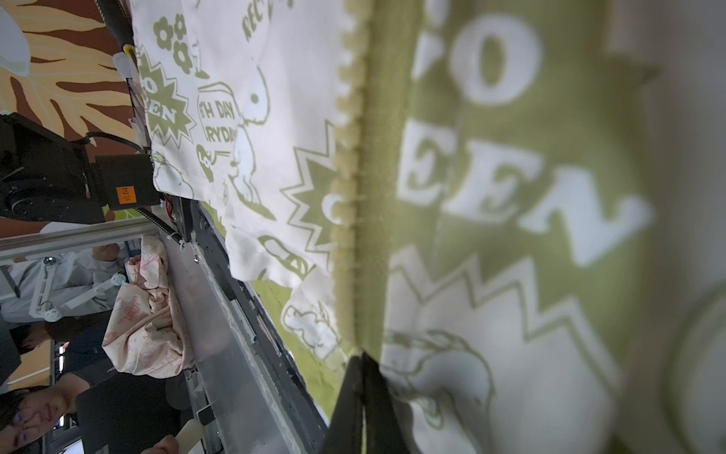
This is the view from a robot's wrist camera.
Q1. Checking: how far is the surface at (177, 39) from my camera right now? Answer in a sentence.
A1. The surface at (177, 39) sits 137mm from the camera.

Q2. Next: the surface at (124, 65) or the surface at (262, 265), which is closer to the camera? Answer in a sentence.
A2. Of the surface at (124, 65) and the surface at (262, 265), the camera is closer to the surface at (262, 265).

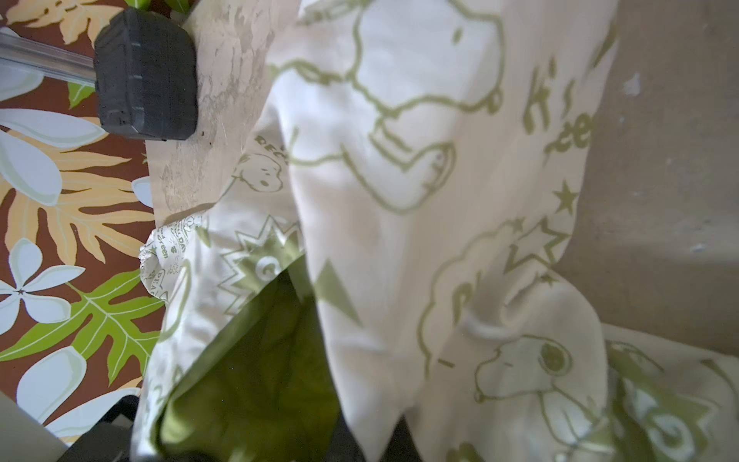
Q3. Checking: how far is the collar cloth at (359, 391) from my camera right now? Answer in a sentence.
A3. The collar cloth at (359, 391) sits 66mm from the camera.

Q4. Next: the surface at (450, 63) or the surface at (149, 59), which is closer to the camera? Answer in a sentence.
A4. Of the surface at (450, 63) and the surface at (149, 59), the camera is closer to the surface at (450, 63).

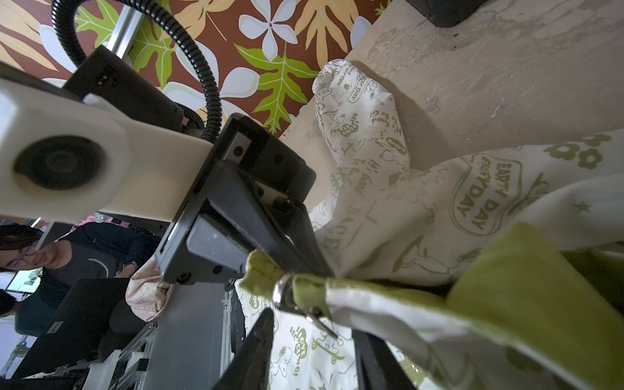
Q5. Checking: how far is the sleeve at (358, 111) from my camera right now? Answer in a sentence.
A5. The sleeve at (358, 111) sits 412mm from the camera.

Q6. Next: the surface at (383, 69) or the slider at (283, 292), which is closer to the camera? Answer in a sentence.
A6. Of the surface at (383, 69) and the slider at (283, 292), the camera is closer to the slider at (283, 292).

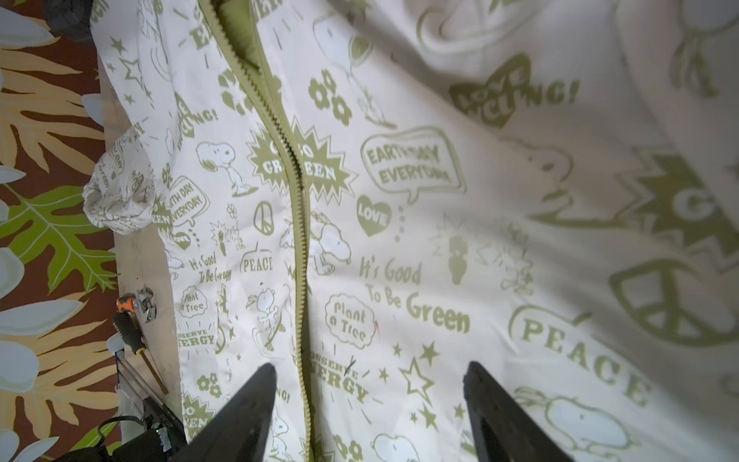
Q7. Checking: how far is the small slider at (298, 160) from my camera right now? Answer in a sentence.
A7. The small slider at (298, 160) sits 205mm from the camera.

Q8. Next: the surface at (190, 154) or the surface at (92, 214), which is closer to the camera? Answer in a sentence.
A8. Of the surface at (190, 154) and the surface at (92, 214), the camera is closer to the surface at (190, 154).

